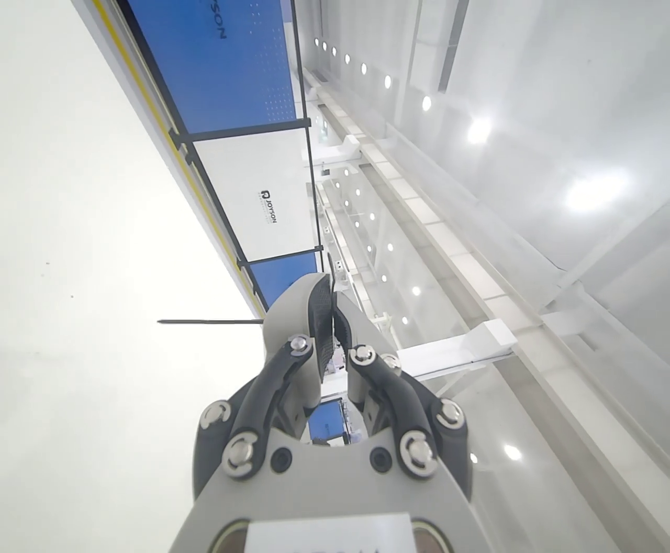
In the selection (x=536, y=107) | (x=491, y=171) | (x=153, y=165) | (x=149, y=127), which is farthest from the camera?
(x=491, y=171)

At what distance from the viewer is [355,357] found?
8.4 cm

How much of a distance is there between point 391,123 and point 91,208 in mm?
6420

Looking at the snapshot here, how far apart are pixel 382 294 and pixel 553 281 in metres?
2.973

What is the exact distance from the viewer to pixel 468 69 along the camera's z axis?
10.797 ft

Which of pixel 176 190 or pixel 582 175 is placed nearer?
pixel 176 190

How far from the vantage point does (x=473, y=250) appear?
369.7 centimetres

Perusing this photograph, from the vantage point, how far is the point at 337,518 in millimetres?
50

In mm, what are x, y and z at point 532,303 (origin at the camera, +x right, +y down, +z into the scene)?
(2734, 262, 3139)

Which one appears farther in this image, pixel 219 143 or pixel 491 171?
pixel 491 171

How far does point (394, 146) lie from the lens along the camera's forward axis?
17.325ft

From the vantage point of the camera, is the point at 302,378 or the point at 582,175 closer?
the point at 302,378

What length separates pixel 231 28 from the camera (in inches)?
53.21

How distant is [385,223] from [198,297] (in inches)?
207.28

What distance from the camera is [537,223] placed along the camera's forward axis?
2.974 metres

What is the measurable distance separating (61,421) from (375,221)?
580.8 centimetres

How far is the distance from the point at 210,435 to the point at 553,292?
397.4 cm

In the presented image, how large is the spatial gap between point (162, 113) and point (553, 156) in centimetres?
381.8

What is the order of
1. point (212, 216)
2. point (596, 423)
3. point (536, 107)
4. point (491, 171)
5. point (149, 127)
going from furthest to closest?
point (491, 171), point (536, 107), point (596, 423), point (212, 216), point (149, 127)

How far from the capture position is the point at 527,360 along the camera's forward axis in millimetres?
2715

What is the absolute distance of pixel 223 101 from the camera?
1.524 metres

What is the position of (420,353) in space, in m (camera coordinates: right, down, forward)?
(1.214, 0.925, 3.127)

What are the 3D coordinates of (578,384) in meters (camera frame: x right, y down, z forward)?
(2.701, 1.077, 2.519)
